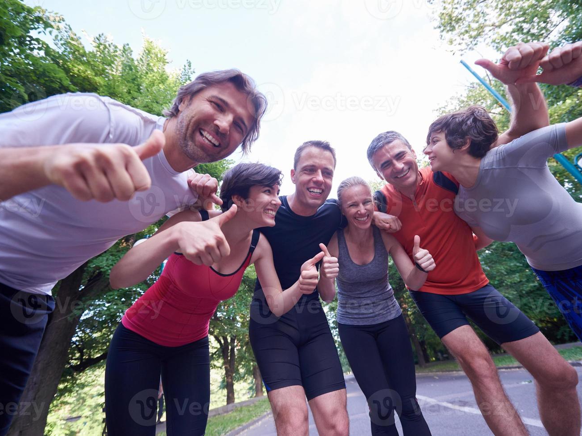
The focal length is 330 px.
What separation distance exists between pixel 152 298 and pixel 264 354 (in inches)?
37.2

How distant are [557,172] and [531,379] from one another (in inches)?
366

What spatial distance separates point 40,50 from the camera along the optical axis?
8.42m

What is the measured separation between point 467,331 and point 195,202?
2.30 m

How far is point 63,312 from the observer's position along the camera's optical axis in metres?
8.58

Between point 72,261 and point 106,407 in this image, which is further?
point 106,407

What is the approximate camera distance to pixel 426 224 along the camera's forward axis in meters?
2.92

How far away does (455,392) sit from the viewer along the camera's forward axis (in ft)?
26.9

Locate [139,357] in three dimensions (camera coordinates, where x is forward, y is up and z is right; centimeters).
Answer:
(234, -98, -106)

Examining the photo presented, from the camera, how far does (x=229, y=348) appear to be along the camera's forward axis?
830 inches

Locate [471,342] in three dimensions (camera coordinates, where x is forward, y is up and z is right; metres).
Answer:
(2.49, -0.94, 1.37)

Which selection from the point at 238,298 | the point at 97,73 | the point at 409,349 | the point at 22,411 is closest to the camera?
the point at 409,349

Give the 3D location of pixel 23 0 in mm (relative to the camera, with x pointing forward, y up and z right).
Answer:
(7940, 5146, -6325)

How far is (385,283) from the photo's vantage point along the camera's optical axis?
3023 millimetres

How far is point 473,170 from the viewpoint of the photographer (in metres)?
2.53

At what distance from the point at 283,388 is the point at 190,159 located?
1680mm

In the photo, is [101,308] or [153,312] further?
[101,308]

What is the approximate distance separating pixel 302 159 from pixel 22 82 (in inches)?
314

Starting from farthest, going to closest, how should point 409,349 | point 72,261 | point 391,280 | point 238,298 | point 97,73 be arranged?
point 391,280 > point 238,298 > point 97,73 > point 409,349 > point 72,261

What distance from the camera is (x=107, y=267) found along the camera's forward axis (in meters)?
8.56

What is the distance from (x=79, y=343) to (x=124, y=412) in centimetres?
1114

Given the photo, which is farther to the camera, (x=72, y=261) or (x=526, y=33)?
(x=526, y=33)

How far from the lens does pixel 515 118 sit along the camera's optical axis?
2.34 meters
